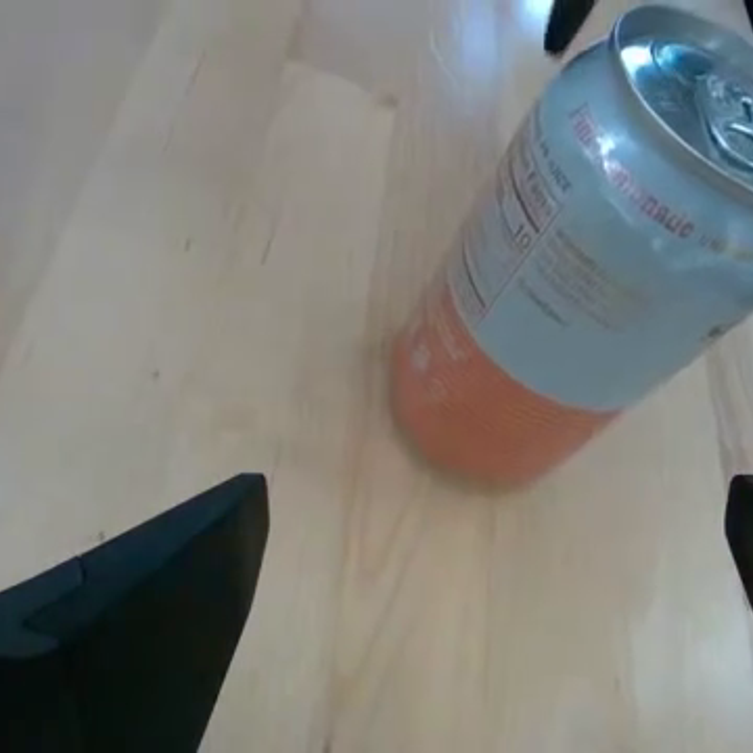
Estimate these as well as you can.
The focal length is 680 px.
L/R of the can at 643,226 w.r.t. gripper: right
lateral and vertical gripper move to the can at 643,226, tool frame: 2.8 cm to the right and 4.0 cm up
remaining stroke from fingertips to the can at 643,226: 1 inch
